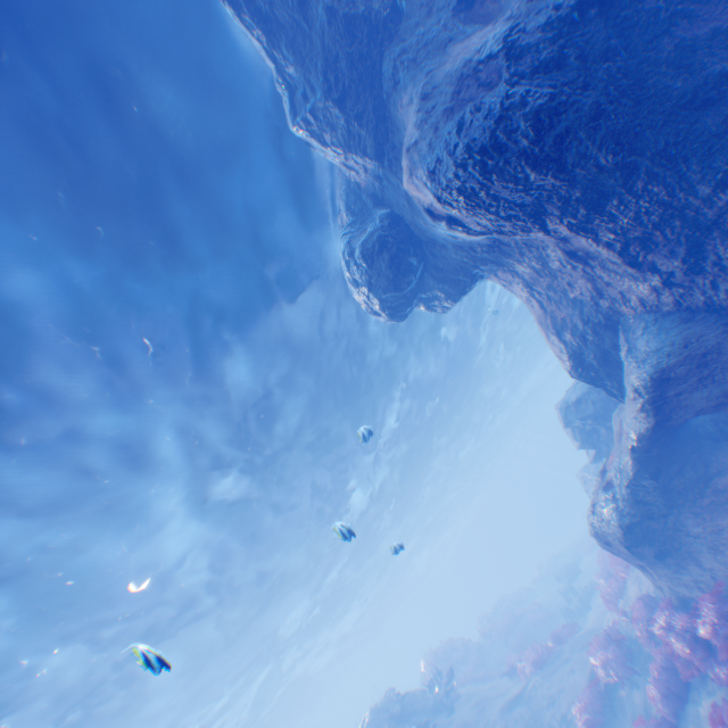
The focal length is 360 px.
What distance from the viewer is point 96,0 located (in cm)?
608

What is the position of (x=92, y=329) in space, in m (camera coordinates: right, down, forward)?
(-6.28, -0.80, 8.42)

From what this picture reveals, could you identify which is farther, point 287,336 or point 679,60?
point 287,336

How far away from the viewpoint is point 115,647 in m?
14.5

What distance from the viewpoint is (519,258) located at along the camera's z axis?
27.8 ft

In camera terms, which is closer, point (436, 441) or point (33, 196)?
point (33, 196)

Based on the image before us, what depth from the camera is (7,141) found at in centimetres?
615

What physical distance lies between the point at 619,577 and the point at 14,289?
64.9 ft

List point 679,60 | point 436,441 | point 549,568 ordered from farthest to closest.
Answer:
1. point 549,568
2. point 436,441
3. point 679,60

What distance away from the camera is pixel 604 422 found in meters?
13.3

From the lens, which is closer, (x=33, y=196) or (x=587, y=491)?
(x=33, y=196)

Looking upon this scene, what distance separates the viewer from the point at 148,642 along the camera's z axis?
15.8 m

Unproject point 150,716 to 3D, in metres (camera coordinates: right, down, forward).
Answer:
(-11.22, 18.51, 19.14)

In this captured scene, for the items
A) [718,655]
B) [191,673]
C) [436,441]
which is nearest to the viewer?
[718,655]

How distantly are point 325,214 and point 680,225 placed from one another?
881 centimetres

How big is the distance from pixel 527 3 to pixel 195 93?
637cm

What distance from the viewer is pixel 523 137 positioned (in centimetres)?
514

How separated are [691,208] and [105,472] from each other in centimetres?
1432

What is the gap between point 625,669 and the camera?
10.4m

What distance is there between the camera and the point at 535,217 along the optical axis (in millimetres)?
6254

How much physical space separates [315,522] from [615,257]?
805 inches

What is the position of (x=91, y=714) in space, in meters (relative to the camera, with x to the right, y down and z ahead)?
(-11.61, 14.95, 15.51)

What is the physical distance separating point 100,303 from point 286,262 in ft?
16.4
